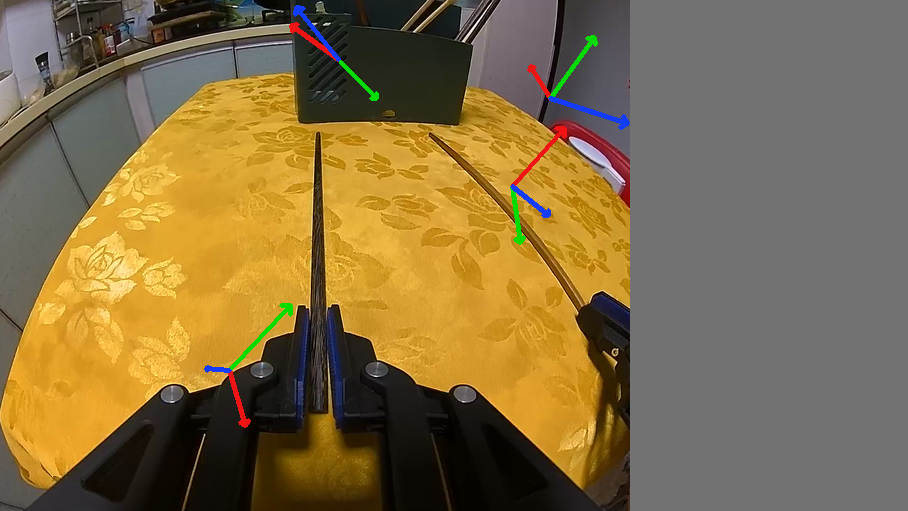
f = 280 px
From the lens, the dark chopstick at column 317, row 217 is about 7.2 in away.
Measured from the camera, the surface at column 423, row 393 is 2.9 in away.
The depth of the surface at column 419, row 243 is 6.5 in.
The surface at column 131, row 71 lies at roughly 28.6 in from the camera.
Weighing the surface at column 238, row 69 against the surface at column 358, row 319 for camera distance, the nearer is the surface at column 358, row 319.
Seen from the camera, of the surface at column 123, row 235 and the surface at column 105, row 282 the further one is the surface at column 123, row 235.
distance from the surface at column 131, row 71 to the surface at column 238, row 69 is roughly 16.6 in
